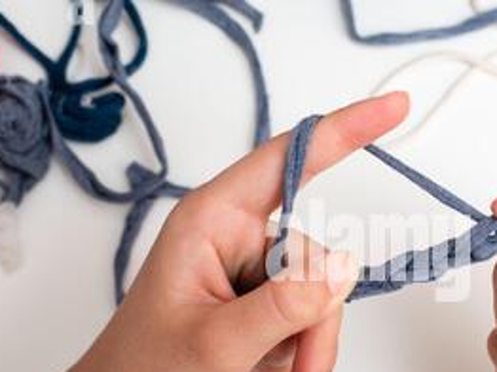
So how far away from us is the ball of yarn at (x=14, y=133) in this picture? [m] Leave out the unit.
0.739
